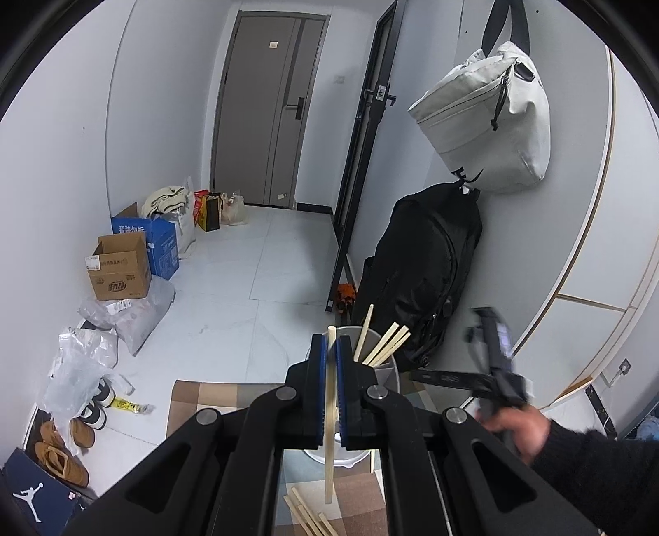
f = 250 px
From the viewpoint of this shot, is point (515, 316) under 9 inches away? Answer yes or no.
=> no
Less than 5 inches from the camera: is that where point (531, 202) is? Answer yes or no.
=> no
what is distance of point (332, 145) to the camera
Answer in inches. Leave out the unit.
=> 81.3
